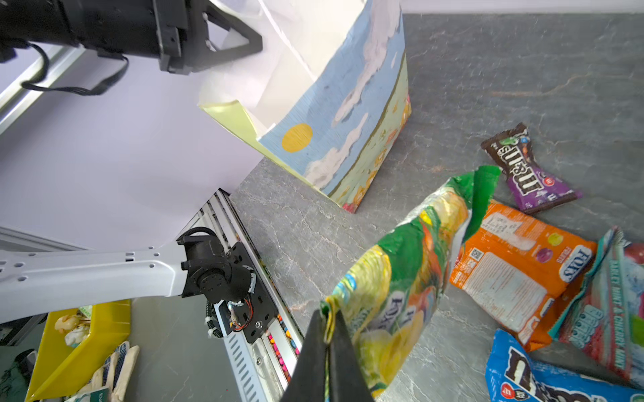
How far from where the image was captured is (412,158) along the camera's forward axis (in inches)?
16.44

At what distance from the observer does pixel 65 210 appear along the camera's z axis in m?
0.49

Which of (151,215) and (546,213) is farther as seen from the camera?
(151,215)

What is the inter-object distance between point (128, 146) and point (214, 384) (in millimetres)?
487

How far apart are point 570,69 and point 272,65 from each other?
1.526 feet

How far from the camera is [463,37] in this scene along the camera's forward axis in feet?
1.63

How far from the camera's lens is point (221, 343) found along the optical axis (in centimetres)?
42.5

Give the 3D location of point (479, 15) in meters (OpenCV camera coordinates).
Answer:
(0.350, -0.377, 0.506)

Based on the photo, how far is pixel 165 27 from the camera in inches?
6.84

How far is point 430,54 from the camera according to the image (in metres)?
0.52

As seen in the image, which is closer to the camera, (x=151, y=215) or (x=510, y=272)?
(x=510, y=272)

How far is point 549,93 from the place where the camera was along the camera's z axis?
35.7 cm

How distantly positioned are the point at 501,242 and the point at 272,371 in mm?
371

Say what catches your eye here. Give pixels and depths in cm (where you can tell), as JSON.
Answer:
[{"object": "green pouch", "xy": [400, 278], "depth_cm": 10.1}, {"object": "yellow bin", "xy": [86, 334]}]

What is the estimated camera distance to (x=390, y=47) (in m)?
0.25

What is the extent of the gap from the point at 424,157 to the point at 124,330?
30.67 inches

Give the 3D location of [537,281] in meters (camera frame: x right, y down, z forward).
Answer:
(0.228, 0.086, 0.240)

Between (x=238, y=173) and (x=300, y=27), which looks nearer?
(x=300, y=27)
